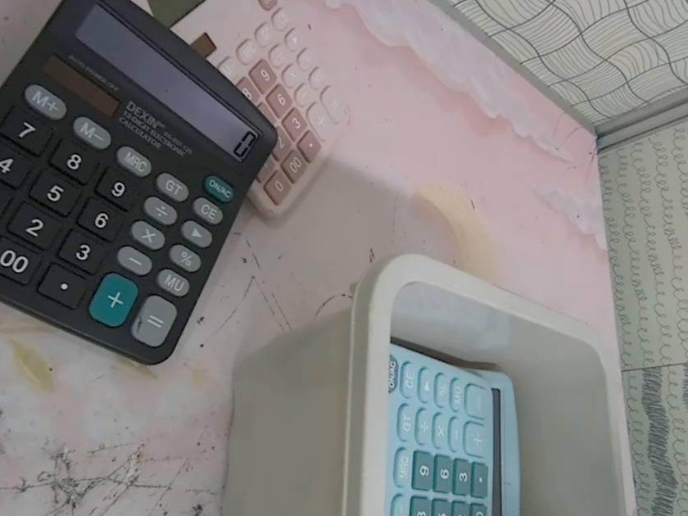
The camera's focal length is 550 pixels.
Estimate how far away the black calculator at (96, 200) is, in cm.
25.8
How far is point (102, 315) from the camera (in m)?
0.264
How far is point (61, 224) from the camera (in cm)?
25.4
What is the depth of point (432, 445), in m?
0.307
